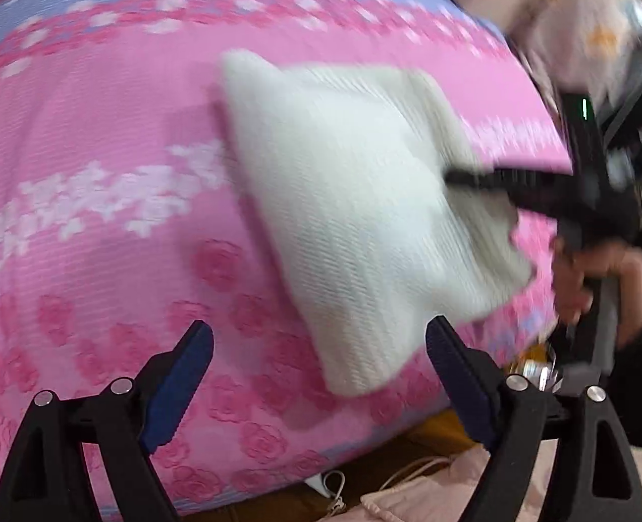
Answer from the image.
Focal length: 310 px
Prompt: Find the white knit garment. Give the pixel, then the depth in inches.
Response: (359, 210), 7.6 in

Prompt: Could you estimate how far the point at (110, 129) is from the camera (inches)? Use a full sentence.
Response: The range from the camera to the point at (110, 129) is 7.9 in.

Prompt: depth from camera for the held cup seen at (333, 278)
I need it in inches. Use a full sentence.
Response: This photo doesn't show any held cup.

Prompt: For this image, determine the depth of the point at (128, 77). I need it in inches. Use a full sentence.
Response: The point at (128, 77) is at a depth of 8.4 in.

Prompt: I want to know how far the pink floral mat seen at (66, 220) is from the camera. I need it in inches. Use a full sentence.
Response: The distance between the lens and the pink floral mat seen at (66, 220) is 6.9 in.

